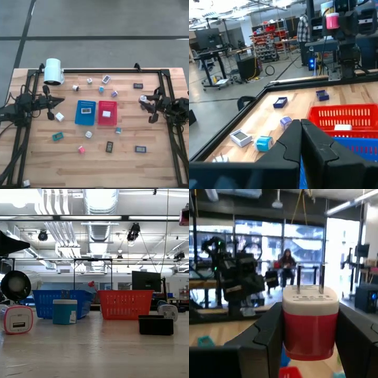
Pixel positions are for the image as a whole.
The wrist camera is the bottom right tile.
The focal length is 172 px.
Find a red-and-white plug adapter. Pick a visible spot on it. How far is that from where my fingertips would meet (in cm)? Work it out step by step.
Where the fingertips would meet: pixel (311, 310), depth ≈ 10.9 cm
Red-and-white plug adapter: pixel (310, 322), depth ≈ 8.7 cm
Forward = object depth - fingertip depth = 8.7 - 10.9 = -2.2 cm
Right of the fingertips ≈ -0.2 cm
Down from the fingertips ≈ 0.2 cm
Distance = √(forward² + right² + down²) = √((-2.2)² + (-0.2)² + 0.2²) = 2.2 cm
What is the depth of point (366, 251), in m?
3.63
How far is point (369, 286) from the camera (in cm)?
337.5
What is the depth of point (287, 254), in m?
4.17
